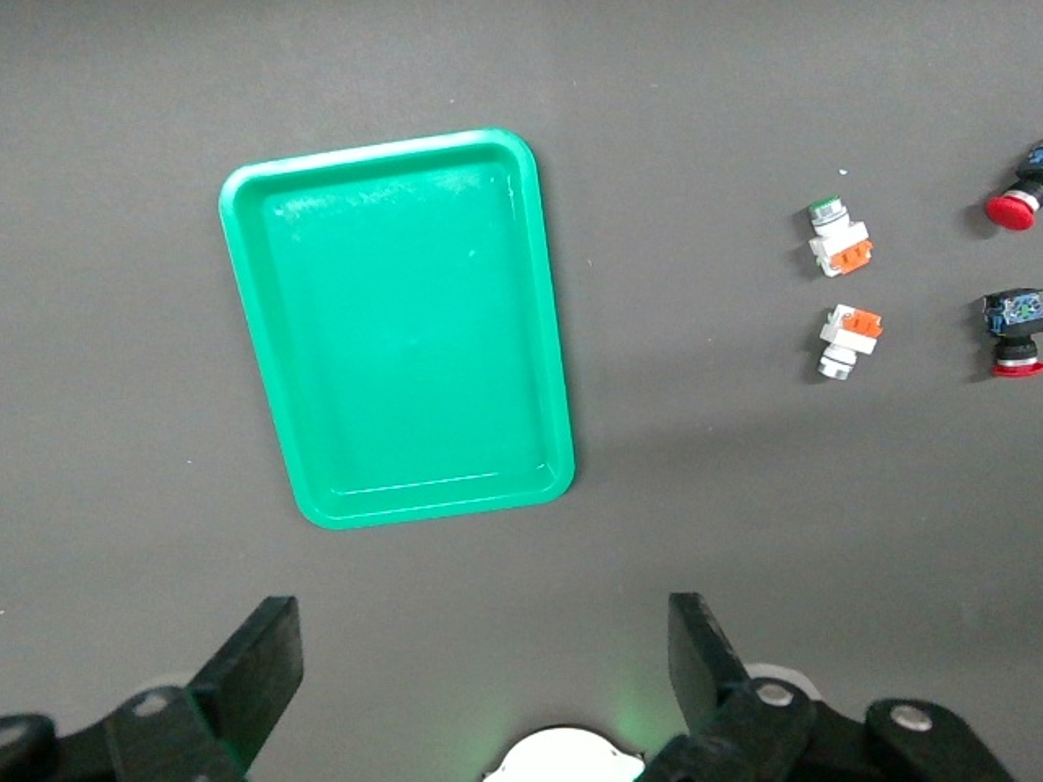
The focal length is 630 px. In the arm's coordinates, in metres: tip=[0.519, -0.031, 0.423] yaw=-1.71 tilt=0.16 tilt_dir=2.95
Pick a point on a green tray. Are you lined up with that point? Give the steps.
Green tray: pixel (393, 267)
Going straight down, the gripper lands at: (518, 349)
Gap right in the picture ~ -0.109 m
Gap up in the picture ~ 0.076 m
Picture right, in the arm's axes = (cos(yaw), sin(yaw)) = (cos(-1.71), sin(-1.71)) = (-0.139, -0.990)
Picture up, in the arm's axes = (-sin(yaw), cos(yaw)) = (0.990, -0.139)
Move = gap right * picture right + gap up * picture up = -0.109 * (-0.139, -0.990) + 0.076 * (0.990, -0.139) = (0.090, 0.097) m
Target = tip + move = (0.519, -0.031) + (0.090, 0.097) = (0.609, 0.066) m
Distance to move = sqrt(0.090**2 + 0.097**2) = 0.132 m
Lined up (within 0.02 m)? 0.132 >= 0.02, so no
